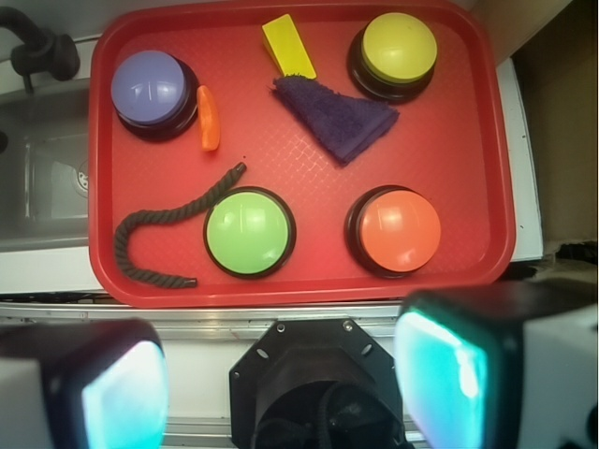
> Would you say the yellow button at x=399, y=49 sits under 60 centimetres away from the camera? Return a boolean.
true
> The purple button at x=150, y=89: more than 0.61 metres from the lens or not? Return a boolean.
false
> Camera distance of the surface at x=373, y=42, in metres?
0.278 metres
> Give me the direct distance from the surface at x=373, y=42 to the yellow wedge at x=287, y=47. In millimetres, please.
82 millimetres
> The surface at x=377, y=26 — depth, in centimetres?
27.9 centimetres
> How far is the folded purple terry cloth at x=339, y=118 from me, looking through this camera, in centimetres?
28.6 centimetres
